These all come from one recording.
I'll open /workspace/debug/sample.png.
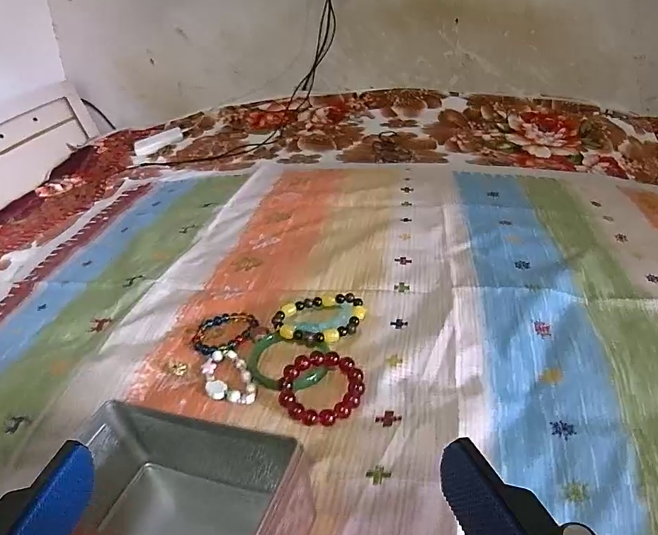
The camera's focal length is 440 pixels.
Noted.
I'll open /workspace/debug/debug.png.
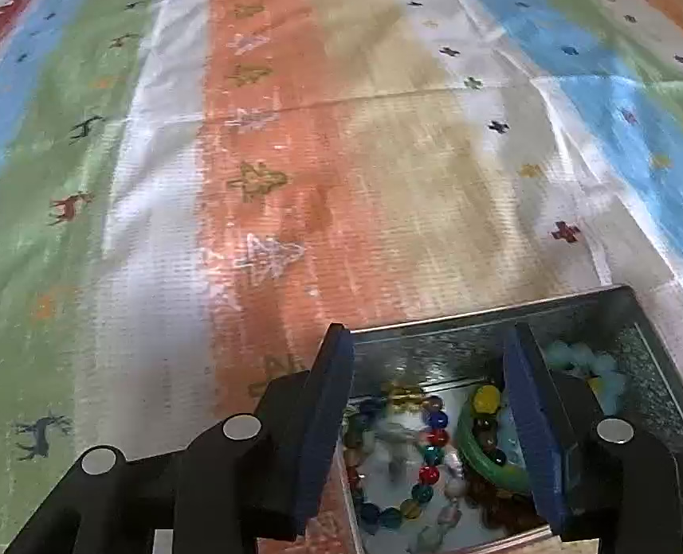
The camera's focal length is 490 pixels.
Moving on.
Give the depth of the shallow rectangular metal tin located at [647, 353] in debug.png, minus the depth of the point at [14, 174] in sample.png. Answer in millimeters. -810 millimeters.
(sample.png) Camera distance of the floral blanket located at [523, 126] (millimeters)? 899 millimeters.
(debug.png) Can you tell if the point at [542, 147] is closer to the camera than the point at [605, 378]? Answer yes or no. No.
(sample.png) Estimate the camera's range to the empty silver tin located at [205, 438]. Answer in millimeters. 239 millimeters.
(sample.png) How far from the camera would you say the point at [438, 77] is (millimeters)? 1042 millimeters.
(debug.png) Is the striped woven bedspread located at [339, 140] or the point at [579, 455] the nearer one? The point at [579, 455].
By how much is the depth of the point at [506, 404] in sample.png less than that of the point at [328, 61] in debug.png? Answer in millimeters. 104 millimeters.
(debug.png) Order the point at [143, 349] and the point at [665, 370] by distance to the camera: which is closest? The point at [665, 370].
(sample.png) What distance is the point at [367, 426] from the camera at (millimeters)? 308 millimeters.
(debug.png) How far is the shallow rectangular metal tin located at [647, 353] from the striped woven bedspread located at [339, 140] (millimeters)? 258 millimeters.
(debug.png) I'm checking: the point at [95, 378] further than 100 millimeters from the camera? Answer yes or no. Yes.
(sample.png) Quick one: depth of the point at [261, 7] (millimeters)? 1033 millimeters.
